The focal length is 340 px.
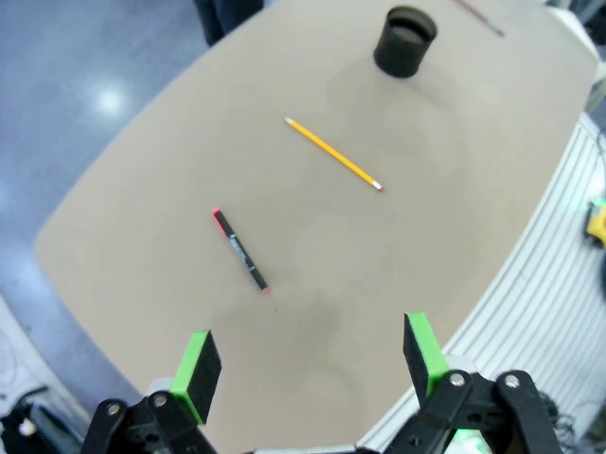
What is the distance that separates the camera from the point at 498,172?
0.51 m

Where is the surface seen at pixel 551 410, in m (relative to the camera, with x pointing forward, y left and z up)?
(0.556, -0.552, -0.390)

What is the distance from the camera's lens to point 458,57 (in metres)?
0.54

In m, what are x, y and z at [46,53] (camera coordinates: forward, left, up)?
(1.551, 1.689, 1.195)

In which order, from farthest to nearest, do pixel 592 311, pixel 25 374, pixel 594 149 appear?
1. pixel 25 374
2. pixel 594 149
3. pixel 592 311

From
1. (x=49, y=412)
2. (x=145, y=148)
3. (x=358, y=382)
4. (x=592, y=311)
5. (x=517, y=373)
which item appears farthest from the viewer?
(x=49, y=412)

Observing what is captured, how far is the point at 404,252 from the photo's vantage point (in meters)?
0.48

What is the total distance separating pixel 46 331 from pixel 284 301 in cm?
159.8

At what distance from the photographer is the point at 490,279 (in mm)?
479

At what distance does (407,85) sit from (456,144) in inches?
5.03

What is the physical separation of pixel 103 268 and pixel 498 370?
75.2 centimetres

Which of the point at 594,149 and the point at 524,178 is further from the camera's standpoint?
the point at 594,149

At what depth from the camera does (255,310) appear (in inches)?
18.23

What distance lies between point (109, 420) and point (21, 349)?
196.5cm

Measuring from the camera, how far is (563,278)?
2.035 ft

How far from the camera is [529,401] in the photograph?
8.2 centimetres

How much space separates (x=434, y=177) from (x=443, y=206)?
0.156 ft

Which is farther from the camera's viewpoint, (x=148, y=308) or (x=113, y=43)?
(x=113, y=43)

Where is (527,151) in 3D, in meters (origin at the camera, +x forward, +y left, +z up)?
(0.513, -0.398, 0.151)

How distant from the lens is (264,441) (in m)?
0.44

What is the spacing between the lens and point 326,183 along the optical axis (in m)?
0.49

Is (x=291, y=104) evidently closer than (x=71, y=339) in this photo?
Yes

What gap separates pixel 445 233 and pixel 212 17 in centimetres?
118.2
